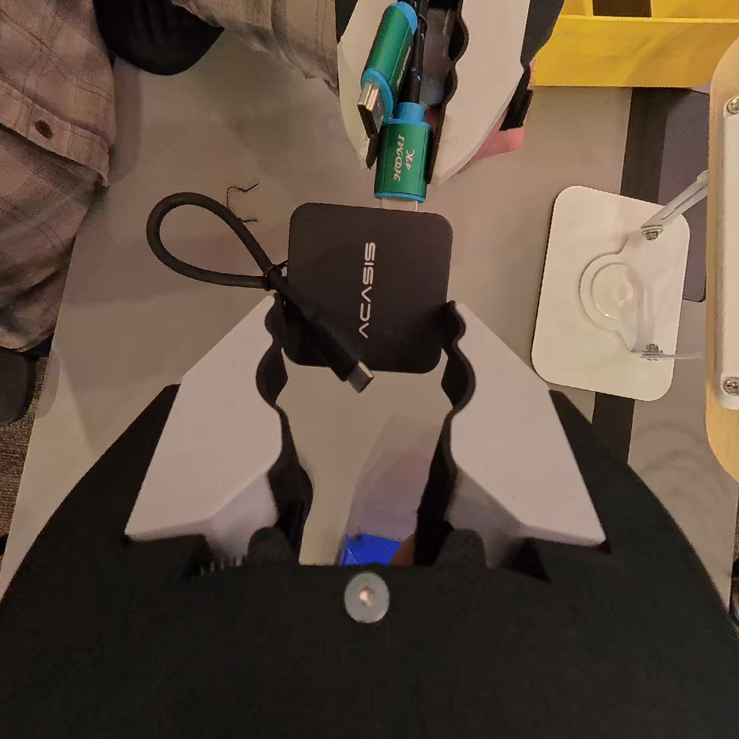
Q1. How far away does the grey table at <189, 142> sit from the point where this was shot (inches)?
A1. 14.7 inches

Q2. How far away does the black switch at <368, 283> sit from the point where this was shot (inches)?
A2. 5.4 inches

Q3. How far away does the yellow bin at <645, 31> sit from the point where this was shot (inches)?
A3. 12.8 inches

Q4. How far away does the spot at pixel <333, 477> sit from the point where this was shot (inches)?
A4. 15.8 inches

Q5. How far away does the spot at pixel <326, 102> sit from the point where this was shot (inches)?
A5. 15.2 inches

